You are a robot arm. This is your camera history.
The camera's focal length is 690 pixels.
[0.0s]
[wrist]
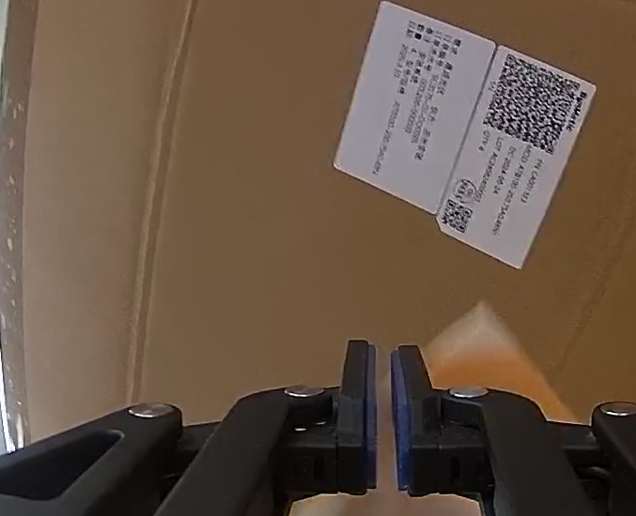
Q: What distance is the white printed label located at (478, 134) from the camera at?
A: 26.8 cm
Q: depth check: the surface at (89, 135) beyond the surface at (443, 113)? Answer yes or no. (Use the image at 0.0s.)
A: yes
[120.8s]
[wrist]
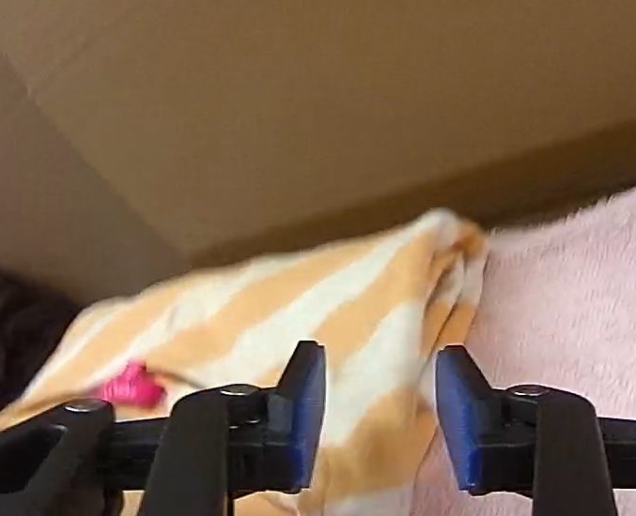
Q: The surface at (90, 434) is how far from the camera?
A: 8.5 cm
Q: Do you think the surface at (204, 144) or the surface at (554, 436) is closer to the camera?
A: the surface at (554, 436)
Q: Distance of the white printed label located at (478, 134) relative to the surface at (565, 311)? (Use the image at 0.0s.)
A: 8.4 cm
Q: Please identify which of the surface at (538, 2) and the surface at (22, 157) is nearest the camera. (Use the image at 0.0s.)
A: the surface at (538, 2)
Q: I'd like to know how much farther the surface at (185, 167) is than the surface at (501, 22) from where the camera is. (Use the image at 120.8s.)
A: 13.1 cm
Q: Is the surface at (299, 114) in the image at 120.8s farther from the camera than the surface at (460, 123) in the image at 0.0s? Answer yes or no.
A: yes
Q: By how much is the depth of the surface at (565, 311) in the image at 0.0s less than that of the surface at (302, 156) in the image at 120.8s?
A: 6.4 cm
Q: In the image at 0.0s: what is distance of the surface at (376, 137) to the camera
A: 29.0 cm
